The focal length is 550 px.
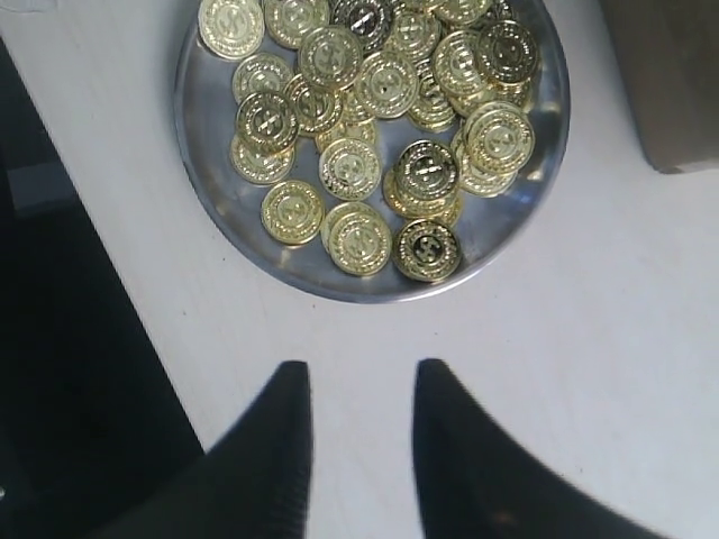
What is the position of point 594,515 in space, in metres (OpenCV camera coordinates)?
(0.028, 0.031, 0.065)

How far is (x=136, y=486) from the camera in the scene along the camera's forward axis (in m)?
0.30

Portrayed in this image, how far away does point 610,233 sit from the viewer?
0.993 ft

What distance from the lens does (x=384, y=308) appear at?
302mm

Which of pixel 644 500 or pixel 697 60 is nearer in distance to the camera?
pixel 697 60

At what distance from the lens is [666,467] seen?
308 millimetres

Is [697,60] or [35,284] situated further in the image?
[35,284]

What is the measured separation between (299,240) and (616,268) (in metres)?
0.17

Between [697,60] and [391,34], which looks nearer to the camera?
[697,60]

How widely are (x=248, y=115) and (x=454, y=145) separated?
0.363 ft

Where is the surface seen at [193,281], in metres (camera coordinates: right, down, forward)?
(-0.089, 0.018, 0.301)

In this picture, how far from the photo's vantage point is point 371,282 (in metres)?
0.29

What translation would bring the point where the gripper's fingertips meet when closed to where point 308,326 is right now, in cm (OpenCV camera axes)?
(-2.8, 0.9, 18.2)

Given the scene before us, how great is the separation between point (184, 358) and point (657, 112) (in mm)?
279

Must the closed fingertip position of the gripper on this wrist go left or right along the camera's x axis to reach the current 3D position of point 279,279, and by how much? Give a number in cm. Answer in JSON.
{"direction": "left", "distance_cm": 4.2}

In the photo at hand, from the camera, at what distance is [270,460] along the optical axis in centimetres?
7.8

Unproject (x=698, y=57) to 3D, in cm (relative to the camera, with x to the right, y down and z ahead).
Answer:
(14.8, -8.3, 24.2)

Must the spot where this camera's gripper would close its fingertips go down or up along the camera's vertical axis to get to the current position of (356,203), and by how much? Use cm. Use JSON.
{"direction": "up", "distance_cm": 5.7}

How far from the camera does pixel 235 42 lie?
289mm

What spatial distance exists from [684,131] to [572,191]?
0.06m

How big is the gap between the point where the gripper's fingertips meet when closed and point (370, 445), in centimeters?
19.9

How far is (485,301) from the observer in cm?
30.3

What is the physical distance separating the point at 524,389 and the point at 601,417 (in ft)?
0.15

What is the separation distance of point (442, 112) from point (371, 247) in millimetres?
82

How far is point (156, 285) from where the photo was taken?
0.30 meters
